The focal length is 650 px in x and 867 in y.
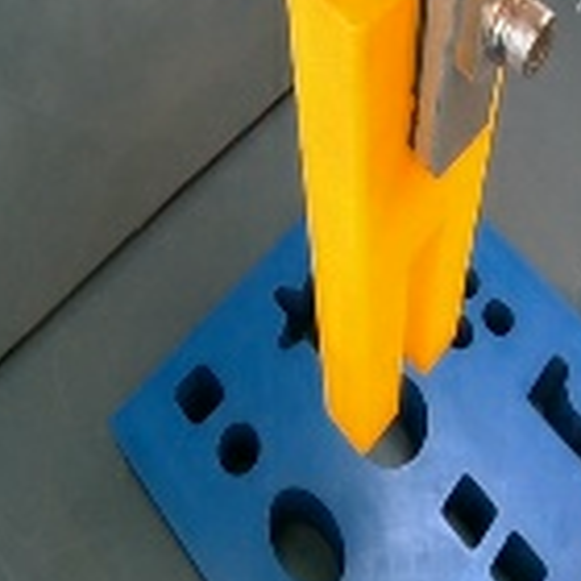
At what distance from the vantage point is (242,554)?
1.102 ft

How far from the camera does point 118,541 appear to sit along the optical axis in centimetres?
39.1

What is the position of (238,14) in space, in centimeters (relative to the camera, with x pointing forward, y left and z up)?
(47.1, 3.7, 15.1)

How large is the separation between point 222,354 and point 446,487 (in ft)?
0.443

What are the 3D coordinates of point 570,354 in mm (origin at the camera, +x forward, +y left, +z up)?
(370, -165, -29)

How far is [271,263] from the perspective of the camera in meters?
0.398

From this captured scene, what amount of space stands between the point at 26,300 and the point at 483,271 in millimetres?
287

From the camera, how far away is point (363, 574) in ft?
1.082

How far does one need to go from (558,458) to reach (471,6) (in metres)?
0.286

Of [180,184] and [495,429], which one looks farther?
[180,184]

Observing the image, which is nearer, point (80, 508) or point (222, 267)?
point (80, 508)

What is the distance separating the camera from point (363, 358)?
19.0cm

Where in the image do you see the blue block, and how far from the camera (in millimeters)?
(209, 458), 355 millimeters

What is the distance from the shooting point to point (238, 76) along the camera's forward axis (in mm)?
479

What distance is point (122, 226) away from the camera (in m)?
0.456

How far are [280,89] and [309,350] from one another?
0.628 feet

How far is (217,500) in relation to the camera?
34.6cm

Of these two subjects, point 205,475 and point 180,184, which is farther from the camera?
point 180,184
